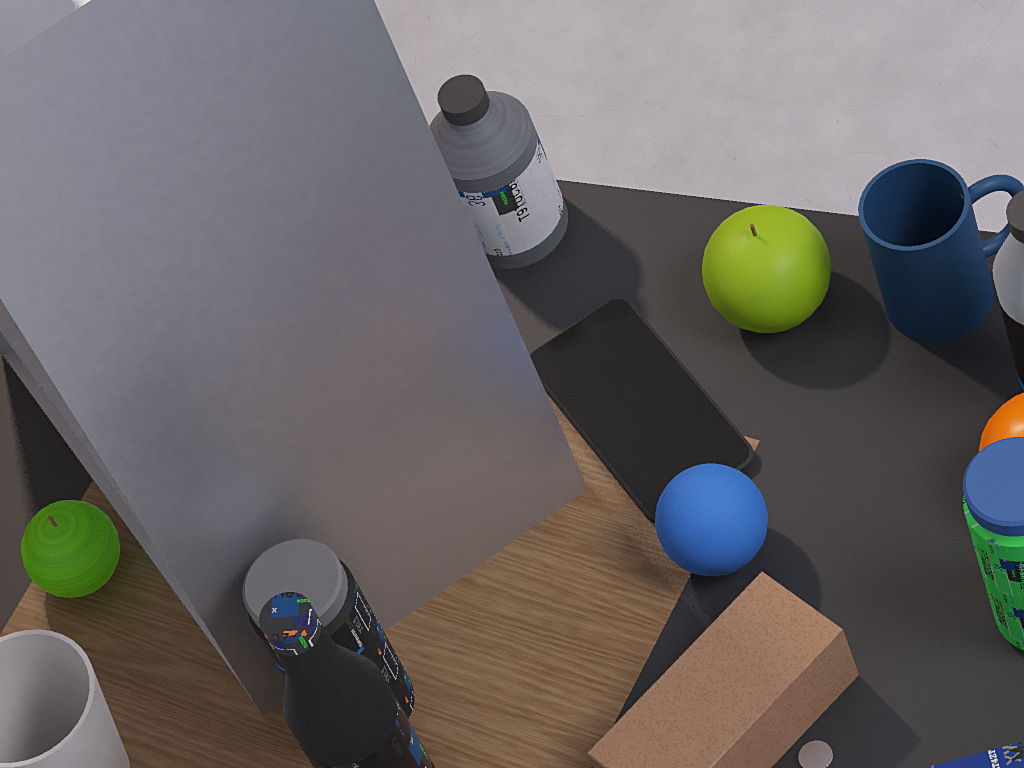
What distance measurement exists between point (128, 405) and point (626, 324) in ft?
1.435

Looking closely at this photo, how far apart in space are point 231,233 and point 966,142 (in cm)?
131.0

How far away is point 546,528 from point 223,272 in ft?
1.245

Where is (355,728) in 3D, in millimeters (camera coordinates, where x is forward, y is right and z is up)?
(2091, -86, -190)

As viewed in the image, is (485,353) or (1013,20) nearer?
(485,353)

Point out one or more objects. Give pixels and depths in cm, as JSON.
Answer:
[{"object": "ball", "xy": [711, 519], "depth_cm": 220.7}, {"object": "mug", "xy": [931, 247], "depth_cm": 223.0}]

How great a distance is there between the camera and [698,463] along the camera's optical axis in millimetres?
2295

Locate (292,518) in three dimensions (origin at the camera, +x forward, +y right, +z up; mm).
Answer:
(2172, -126, -77)

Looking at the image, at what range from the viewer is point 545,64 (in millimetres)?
3338

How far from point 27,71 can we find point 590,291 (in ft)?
2.102

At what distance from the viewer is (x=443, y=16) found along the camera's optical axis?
3398 mm

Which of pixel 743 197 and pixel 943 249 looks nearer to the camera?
pixel 943 249

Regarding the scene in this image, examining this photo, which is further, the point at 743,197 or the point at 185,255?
the point at 743,197

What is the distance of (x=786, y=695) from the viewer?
7.038ft

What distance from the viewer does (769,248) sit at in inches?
90.21

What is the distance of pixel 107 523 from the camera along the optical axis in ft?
7.681

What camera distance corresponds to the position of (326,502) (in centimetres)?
218.0

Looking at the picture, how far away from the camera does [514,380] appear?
220.2 cm
